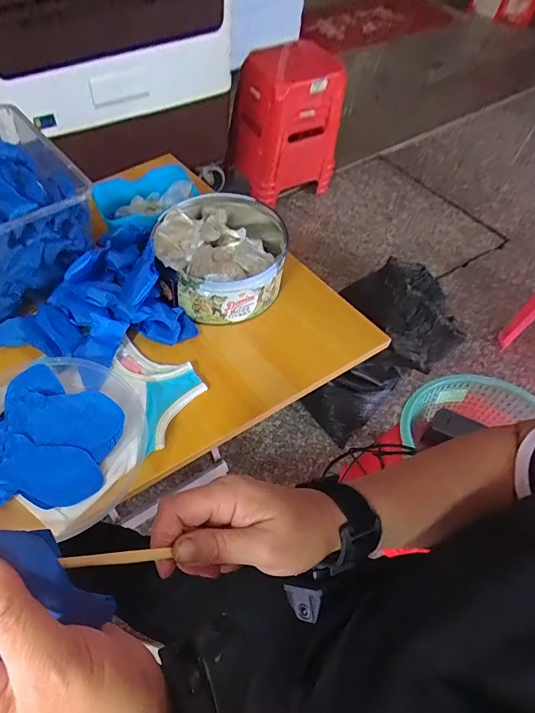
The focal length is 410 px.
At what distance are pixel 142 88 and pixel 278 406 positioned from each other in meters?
1.083

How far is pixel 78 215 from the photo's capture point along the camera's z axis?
1.814 feet

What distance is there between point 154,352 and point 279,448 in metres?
0.544

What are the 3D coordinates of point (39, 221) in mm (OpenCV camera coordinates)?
(-286, -159, 518)

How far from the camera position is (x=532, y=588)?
211mm

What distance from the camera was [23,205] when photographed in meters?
0.505

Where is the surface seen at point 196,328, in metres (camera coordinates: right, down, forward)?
(-0.104, -0.030, 0.582)

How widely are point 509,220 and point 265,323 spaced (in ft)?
4.218

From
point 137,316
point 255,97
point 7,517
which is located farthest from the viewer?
point 255,97

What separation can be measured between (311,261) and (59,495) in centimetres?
123.5

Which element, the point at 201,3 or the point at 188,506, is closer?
the point at 188,506

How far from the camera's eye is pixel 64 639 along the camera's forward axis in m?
0.127

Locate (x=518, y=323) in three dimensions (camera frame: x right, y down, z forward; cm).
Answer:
(58.2, -4.4, 119.0)

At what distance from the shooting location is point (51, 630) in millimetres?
126

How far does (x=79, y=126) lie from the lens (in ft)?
3.881

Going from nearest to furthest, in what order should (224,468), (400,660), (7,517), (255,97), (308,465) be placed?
1. (400,660)
2. (7,517)
3. (224,468)
4. (308,465)
5. (255,97)

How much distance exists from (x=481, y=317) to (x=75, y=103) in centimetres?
121.4

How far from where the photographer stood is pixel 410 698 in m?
0.191

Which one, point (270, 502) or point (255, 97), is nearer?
point (270, 502)

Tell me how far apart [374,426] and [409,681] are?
35.09 inches

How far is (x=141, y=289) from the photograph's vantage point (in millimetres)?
541

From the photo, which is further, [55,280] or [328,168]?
[328,168]

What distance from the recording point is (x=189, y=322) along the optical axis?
58.1 cm
